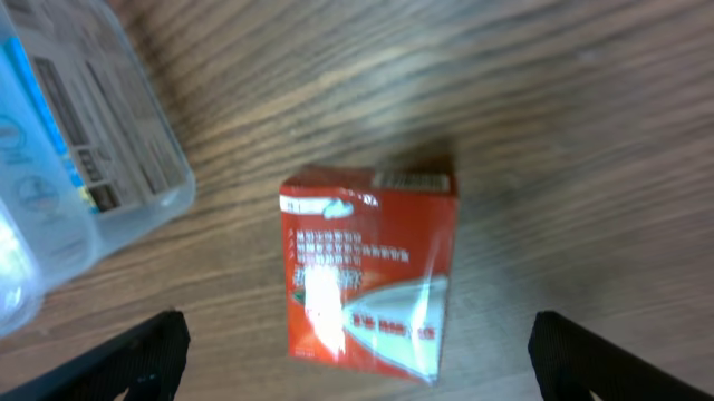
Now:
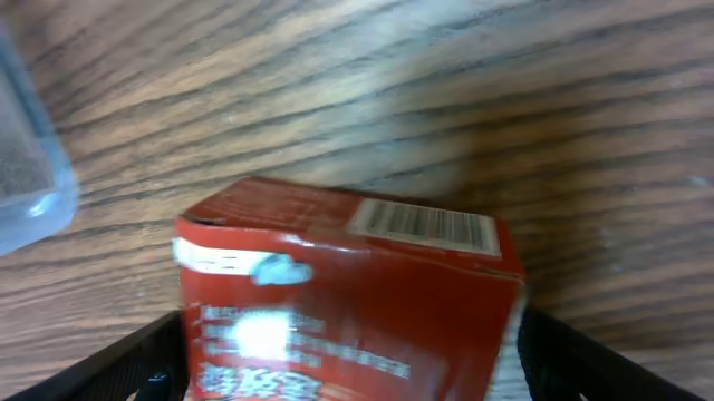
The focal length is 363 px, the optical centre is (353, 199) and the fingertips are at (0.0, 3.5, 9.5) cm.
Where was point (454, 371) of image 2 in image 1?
[431, 252]
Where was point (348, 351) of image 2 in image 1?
[375, 250]
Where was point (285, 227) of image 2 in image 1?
[338, 185]
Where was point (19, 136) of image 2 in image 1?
[169, 152]
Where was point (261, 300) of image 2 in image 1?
[327, 226]
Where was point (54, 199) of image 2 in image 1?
[178, 193]
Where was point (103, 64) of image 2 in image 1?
[212, 106]
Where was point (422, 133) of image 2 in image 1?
[405, 131]
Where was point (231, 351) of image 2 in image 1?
[312, 259]
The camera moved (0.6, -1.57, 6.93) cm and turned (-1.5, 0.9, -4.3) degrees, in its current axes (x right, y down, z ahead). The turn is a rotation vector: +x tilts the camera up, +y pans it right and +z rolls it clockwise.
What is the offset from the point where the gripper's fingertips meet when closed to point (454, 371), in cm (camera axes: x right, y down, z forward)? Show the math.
Same point in image 1: (431, 252)
Lens distortion: small
With the camera's turn undone = (431, 252) rotated by (1.5, -0.9, 4.3) degrees = (421, 248)
Disparity in y = 248 − 371 = -123 px
Pixels from centre = 248 − 199 = 49 px
Depth = (focal length × move down − pixels from centre × move ahead) / disparity = (363 × (-1.57) − 49 × 6.93) / (-123) = (-569.91 − 339.57) / (-123) = -909.48 / (-123) = 7.4 cm
Right of the camera = (x − centre x) × depth / focal length = (454 − 353) × 7.4 / 363 = 2.1 cm
Down from the camera = (y − centre y) × depth / focal length = (371 − 199) × 7.4 / 363 = 3.5 cm
From the fingertips = (right, down, depth) − fingertips = (2.1, 3.5, 7.4) − (0.0, 3.5, 9.5) = (2.1, 0.0, -2.1) cm
Between the fingers? maybe
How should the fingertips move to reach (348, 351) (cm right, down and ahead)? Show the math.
Same point in image 1: (375, 250)
Lens distortion: small
With the camera's turn undone = (375, 250) rotated by (1.5, -0.9, 4.3) degrees = (366, 242)
Disparity in y = 242 − 351 = -109 px
Pixels from centre = 242 − 199 = 43 px
Depth = (focal length × move down − pixels from centre × move ahead) / disparity = (363 × (-1.57) − 43 × 6.93) / (-109) = (-569.91 − 297.99) / (-109) = -867.9 / (-109) = 8.0 cm
Right of the camera = (x − centre x) × depth / focal length = (348 − 353) × 8.0 / 363 = -0.1 cm
Down from the camera = (y − centre y) × depth / focal length = (351 − 199) × 8.0 / 363 = 3.3 cm
From the fingertips = (right, down, depth) − fingertips = (-0.1, 3.3, 8.0) − (0.0, 3.5, 9.5) = (-0.1, -0.2, -1.5) cm
Between the fingers? yes
